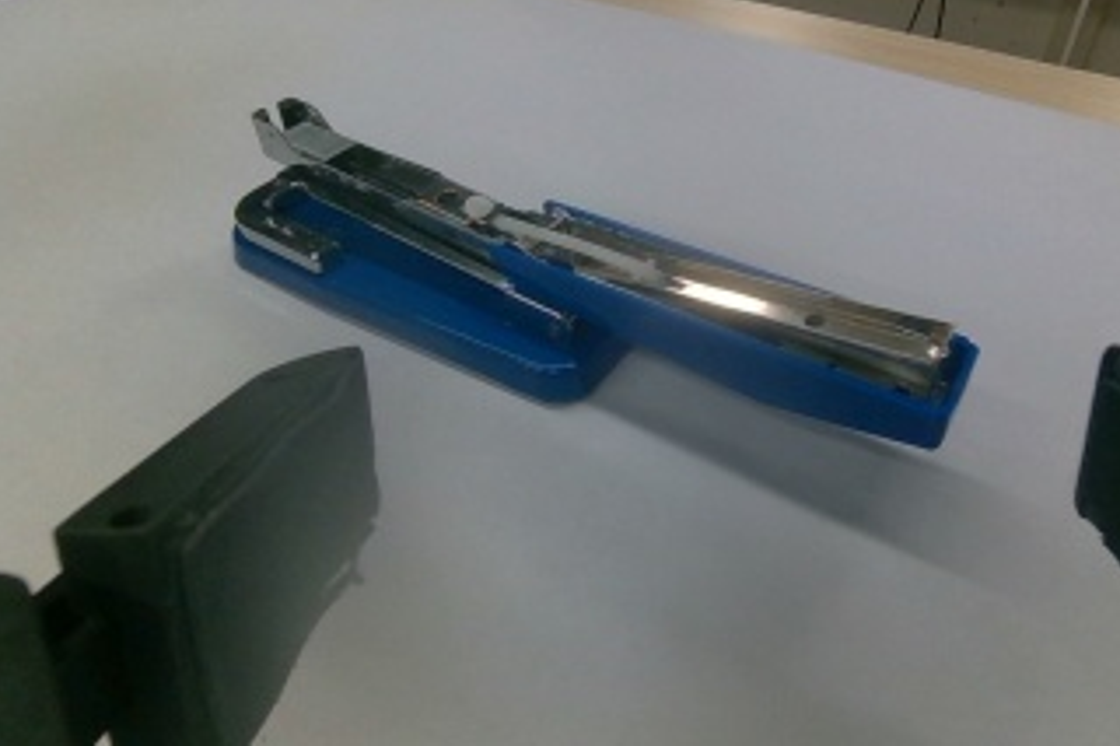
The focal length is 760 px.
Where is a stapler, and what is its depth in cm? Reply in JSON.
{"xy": [519, 292], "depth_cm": 19.3}
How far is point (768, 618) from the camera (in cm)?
15.0
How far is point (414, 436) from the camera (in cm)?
18.5
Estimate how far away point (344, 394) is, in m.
0.079
